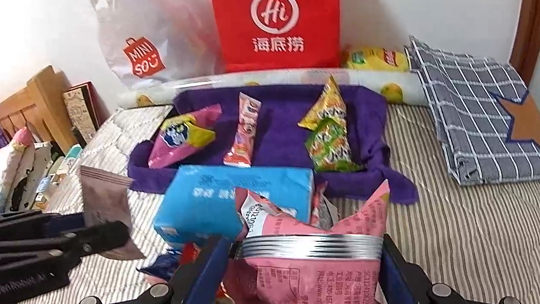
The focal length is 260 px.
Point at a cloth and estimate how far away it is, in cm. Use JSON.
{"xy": [278, 146], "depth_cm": 37.3}
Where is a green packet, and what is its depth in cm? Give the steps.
Pixel: (328, 149)
Edge pixels: (310, 157), (347, 141)
Span in pixels = sqrt((347 - 310)**2 + (157 - 141)**2) = 40 px
True span ~ 4.8 cm
Distance = focal length * true span / span in pixels = 260 * 4.8 / 40 = 31.2 cm
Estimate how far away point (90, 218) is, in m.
0.148
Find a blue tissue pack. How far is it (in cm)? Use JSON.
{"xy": [198, 204], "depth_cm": 24.1}
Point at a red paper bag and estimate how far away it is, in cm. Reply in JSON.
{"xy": [274, 0], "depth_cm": 37.6}
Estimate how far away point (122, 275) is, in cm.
24.3
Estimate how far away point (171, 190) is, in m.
0.256
